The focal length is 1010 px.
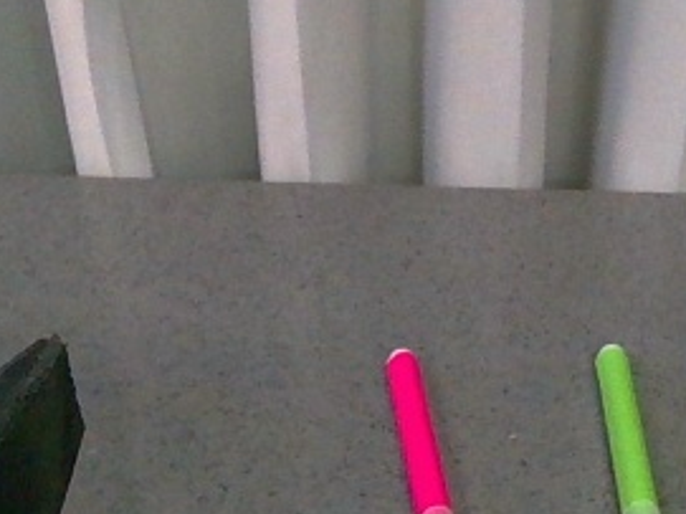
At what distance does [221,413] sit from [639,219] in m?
0.287

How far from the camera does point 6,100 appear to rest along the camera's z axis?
0.697 metres

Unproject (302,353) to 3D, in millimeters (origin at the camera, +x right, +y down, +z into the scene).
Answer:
(-20, 48, 523)

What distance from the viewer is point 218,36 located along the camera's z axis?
0.650 metres

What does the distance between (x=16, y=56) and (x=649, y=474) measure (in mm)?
491

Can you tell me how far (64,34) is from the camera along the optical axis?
610 mm

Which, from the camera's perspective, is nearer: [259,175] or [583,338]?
[583,338]

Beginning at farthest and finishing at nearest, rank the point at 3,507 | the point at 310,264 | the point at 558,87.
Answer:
1. the point at 558,87
2. the point at 310,264
3. the point at 3,507

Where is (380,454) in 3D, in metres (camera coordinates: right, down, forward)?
(0.017, 0.087, 0.464)

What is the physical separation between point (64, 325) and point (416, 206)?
0.223 metres

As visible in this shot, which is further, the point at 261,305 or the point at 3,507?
the point at 261,305

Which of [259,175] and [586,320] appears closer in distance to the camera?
[586,320]

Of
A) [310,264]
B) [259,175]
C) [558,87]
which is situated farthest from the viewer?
[259,175]

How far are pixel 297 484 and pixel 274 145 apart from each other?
26.9cm

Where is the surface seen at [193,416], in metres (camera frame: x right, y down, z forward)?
(-0.070, 0.074, 0.490)

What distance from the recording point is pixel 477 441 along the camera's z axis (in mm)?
466

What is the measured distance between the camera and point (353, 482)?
451mm

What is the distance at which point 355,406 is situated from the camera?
1.608 ft

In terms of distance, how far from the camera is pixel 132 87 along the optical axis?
2.099ft

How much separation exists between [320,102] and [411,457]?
0.262 meters

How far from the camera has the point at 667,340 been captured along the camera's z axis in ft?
1.702

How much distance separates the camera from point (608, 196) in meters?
0.640

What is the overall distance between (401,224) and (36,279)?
8.46 inches
